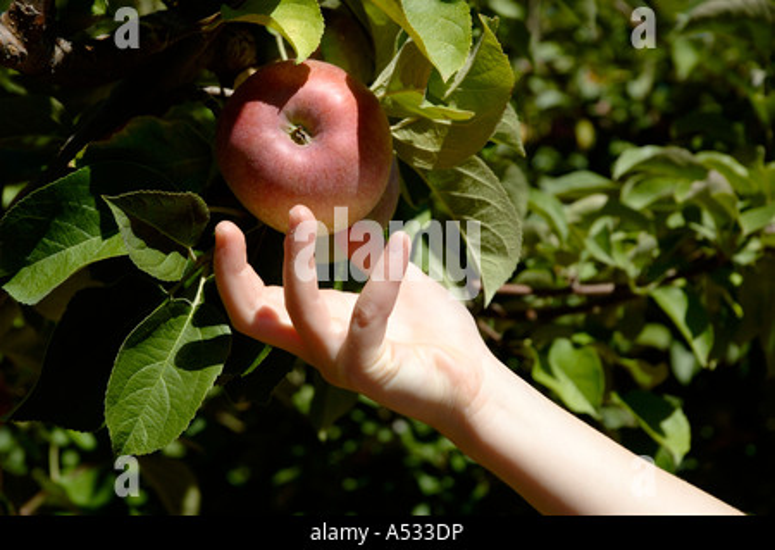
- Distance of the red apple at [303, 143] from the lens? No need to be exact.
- 20 inches
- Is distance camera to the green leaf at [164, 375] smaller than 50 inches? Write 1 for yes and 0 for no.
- 1
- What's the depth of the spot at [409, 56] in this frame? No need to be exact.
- 21 inches
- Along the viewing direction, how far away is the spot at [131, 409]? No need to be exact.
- 19 inches
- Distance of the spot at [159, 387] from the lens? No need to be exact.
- 19 inches
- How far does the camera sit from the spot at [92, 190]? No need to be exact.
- 20 inches
